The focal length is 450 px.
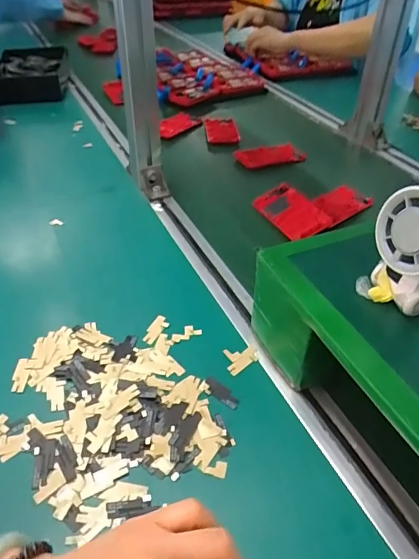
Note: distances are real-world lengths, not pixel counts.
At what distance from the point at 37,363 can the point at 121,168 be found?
0.42 metres

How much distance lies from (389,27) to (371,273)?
1.842ft

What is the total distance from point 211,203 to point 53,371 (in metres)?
0.35

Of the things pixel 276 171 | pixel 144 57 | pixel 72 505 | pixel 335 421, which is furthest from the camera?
pixel 276 171

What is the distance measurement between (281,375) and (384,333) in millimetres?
114

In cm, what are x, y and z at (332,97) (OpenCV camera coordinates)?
(33.5, -49.5, 121.6)

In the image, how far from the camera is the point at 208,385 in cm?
42.6

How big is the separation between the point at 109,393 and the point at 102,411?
21 mm

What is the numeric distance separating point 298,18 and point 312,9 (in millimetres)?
95

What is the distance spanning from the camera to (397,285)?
344 millimetres

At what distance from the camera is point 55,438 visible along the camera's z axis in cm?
38.3

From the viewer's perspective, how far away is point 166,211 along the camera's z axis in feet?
2.19

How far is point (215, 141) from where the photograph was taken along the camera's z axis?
0.82 meters

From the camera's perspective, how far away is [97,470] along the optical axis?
36.2 centimetres

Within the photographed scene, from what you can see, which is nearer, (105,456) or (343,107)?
(105,456)

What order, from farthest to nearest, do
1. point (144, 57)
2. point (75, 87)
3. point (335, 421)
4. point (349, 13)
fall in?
point (349, 13) → point (75, 87) → point (144, 57) → point (335, 421)

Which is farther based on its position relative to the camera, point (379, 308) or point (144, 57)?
point (144, 57)

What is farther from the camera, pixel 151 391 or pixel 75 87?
pixel 75 87

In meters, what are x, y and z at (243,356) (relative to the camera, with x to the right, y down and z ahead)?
(0.034, 0.077, 0.449)

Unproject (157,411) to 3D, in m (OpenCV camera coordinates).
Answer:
(-0.047, 0.119, 0.401)

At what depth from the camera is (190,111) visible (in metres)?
0.90

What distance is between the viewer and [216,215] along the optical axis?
2.170 feet

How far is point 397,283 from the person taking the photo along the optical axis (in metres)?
0.35
